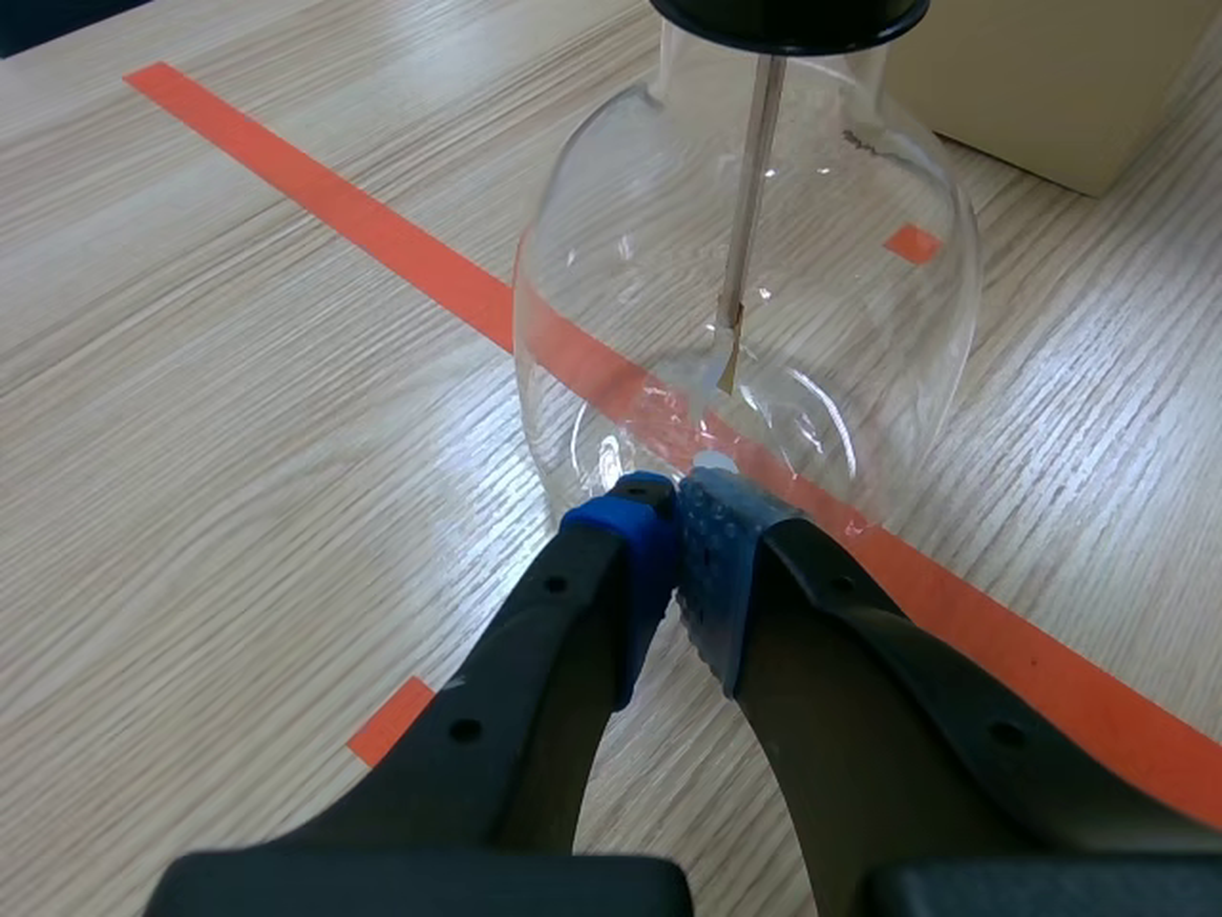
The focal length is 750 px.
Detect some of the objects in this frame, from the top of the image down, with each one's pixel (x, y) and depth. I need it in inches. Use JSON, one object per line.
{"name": "cardboard box", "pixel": [1066, 92], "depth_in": 9.5}
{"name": "black object", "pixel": [913, 782], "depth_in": 2.8}

